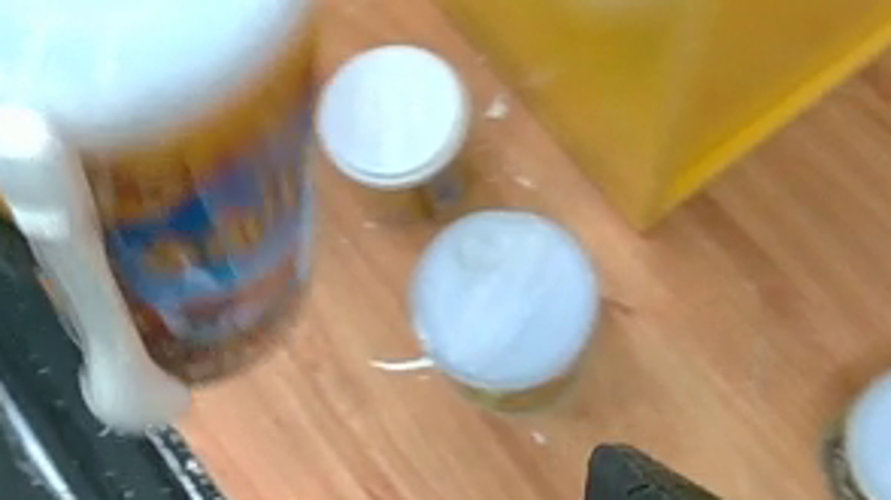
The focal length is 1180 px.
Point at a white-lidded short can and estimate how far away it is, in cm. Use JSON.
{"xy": [392, 116], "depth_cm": 52.5}
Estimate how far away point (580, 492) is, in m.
0.543
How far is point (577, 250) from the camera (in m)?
0.482
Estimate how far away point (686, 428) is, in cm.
53.8
